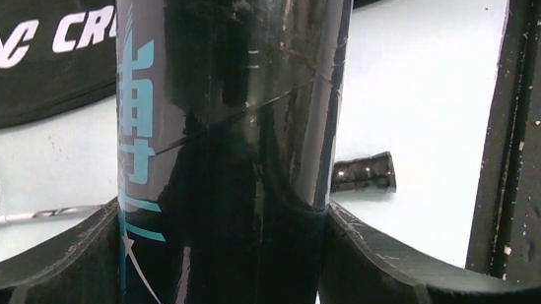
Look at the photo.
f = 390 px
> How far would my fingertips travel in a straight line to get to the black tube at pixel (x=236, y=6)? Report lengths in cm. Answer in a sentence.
The separation between the fingertips and the black tube at pixel (x=236, y=6) measures 8.2 cm.
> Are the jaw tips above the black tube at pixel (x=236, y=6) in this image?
No.
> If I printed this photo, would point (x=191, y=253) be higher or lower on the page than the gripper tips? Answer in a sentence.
In the photo, point (x=191, y=253) appears lower than the gripper tips.
